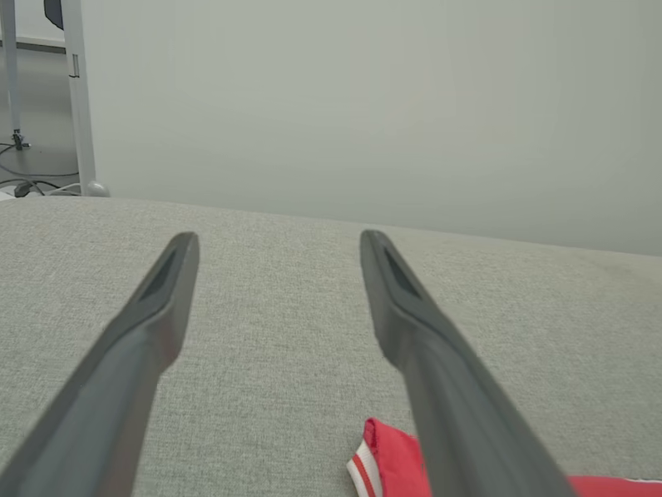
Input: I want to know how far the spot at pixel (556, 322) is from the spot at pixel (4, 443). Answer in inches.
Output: 14.6in.
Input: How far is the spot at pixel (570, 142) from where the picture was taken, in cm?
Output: 61.6cm.
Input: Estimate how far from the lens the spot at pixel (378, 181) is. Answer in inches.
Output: 24.8in.
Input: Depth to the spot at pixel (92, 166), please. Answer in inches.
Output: 23.1in.
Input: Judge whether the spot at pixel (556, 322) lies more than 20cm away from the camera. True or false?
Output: True.
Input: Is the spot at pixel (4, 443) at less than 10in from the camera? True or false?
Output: True.
